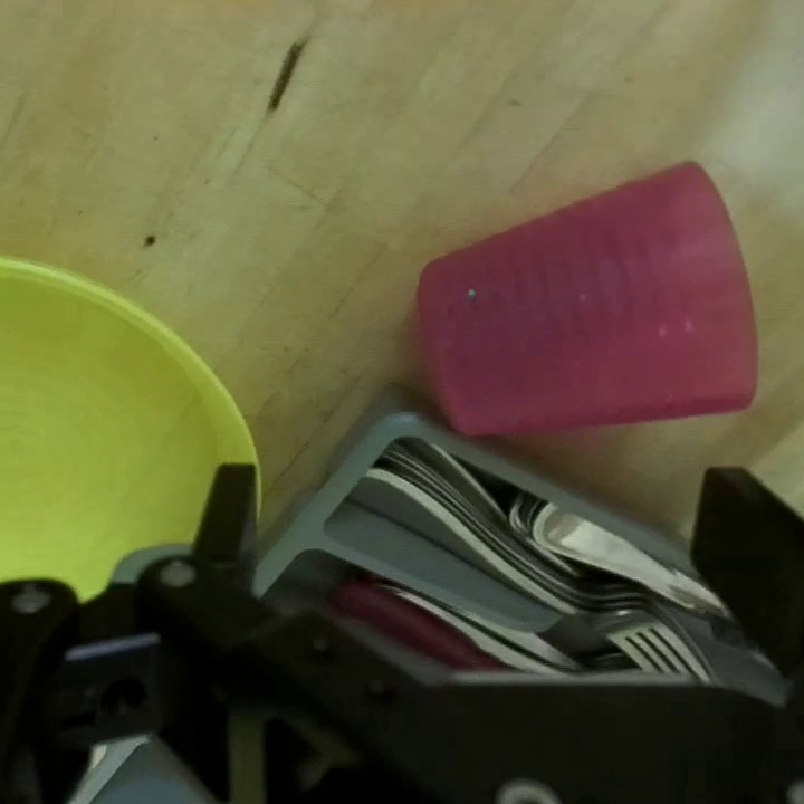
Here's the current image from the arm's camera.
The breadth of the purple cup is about 6.0 centimeters.
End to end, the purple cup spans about 8.6 centimeters.
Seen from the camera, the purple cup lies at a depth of 19.8 centimeters.
